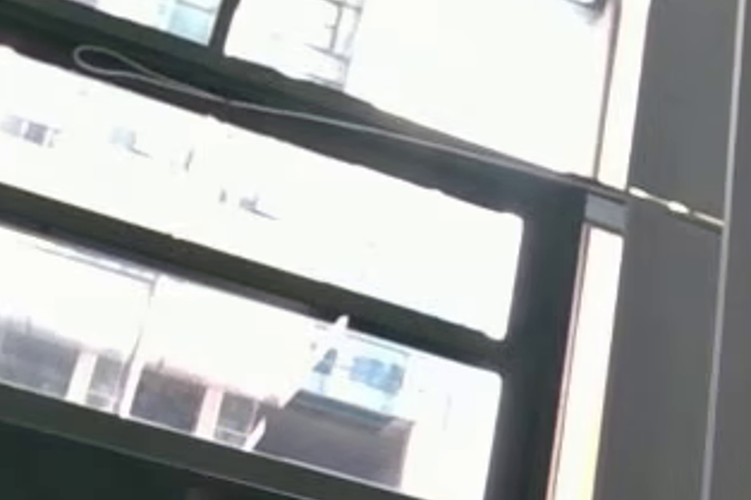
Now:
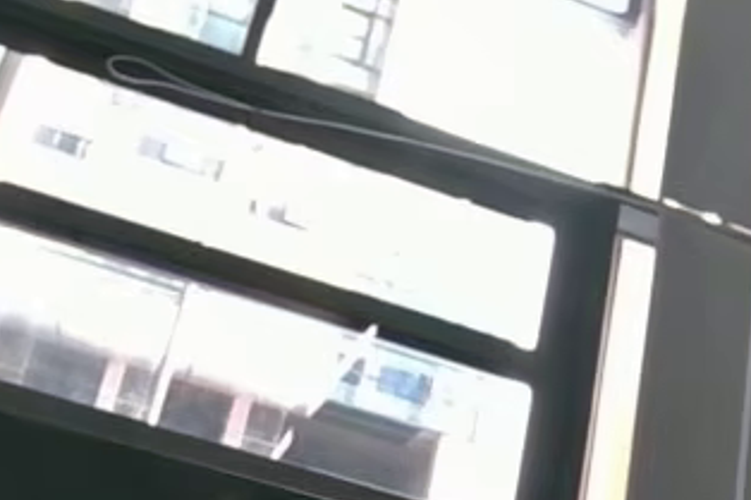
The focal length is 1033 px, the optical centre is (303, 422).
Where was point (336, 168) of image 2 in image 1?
[305, 159]
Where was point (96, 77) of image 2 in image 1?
[63, 68]
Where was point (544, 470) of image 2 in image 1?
[513, 458]
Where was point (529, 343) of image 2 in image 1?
[499, 332]
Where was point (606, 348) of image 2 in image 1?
[574, 336]
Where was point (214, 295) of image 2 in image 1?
[184, 286]
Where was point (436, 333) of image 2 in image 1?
[408, 324]
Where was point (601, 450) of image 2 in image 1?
[570, 439]
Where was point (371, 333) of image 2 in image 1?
[343, 324]
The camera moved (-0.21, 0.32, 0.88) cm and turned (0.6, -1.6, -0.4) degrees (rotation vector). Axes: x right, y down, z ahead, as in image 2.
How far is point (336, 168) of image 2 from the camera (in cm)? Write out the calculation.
Same point in image 1: (305, 159)
Lens distortion: small
Without the rotation = (305, 159) rotated by (-0.6, 1.6, 0.4) degrees = (336, 170)
Disparity in y = 170 - 168 = 2 px, too small to triangulate
Estimated depth: about 326.3 cm
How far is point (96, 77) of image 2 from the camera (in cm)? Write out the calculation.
Same point in image 1: (63, 68)
Lens distortion: small
Without the rotation = (63, 68) rotated by (-0.6, 1.6, 0.4) degrees = (96, 81)
Disparity in y = 81 - 77 = 4 px, too small to triangulate
Estimated depth: about 312.5 cm
